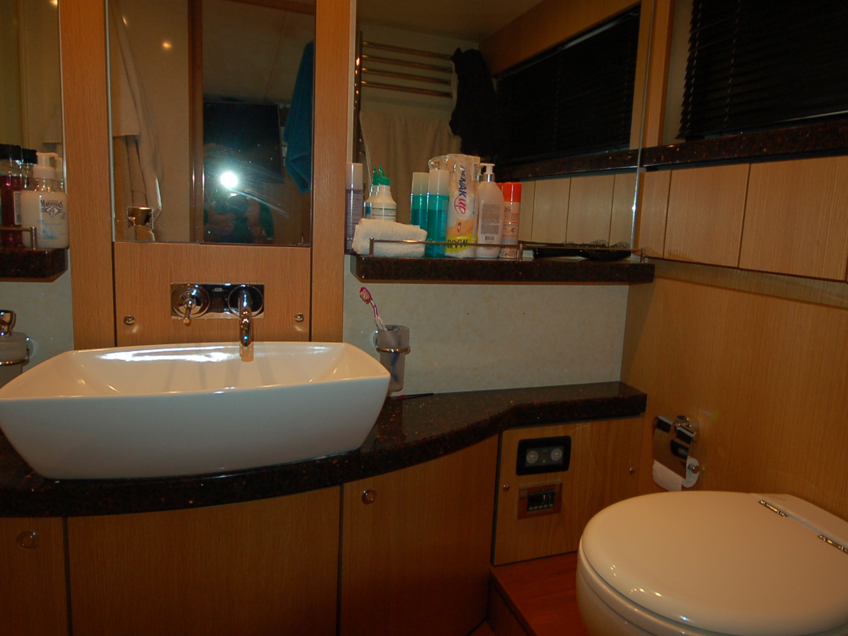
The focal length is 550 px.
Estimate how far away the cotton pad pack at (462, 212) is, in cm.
119.7
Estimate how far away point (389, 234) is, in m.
1.106
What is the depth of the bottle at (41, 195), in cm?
92.8
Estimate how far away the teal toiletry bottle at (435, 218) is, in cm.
117.0
